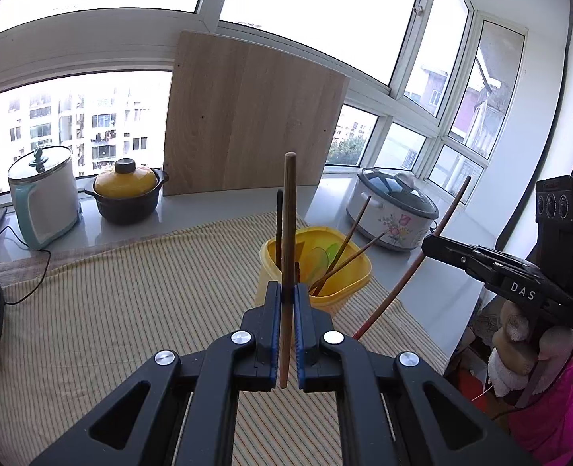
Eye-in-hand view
The distance from the camera to pixel (92, 159) is 48.2 centimetres.
Seen from the camera, the yellow-lidded pot at (127, 195) lies at a depth of 40.8 centimetres.
The striped cloth at (125, 286) sits 33.3 centimetres from the camera.
The distance from the yellow plastic holder at (348, 290) to the wooden board at (253, 123) is 51.1 centimetres.
Between the striped cloth at (125, 286) and the floral rice cooker at (396, 215), the distance is 60.6 centimetres.
